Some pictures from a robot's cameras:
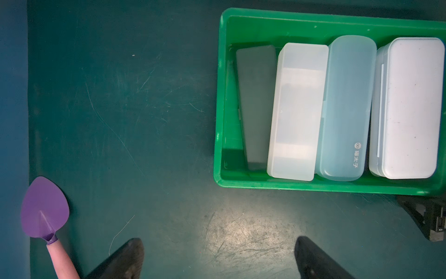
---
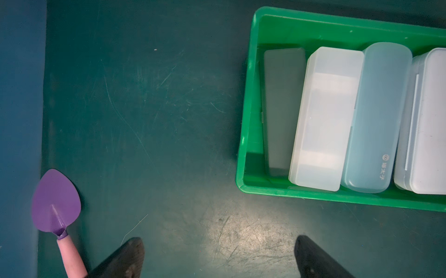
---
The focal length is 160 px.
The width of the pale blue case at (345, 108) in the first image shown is 7.7 centimeters.
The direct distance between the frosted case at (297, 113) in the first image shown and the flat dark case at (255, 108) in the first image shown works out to 6.5 centimeters.
